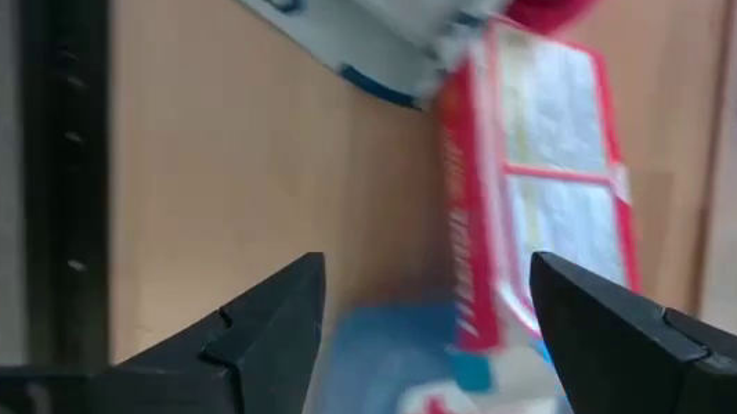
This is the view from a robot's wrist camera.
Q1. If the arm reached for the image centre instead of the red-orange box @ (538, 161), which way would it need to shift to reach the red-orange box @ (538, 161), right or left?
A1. right

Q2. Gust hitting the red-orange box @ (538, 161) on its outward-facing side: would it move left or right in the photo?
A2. left

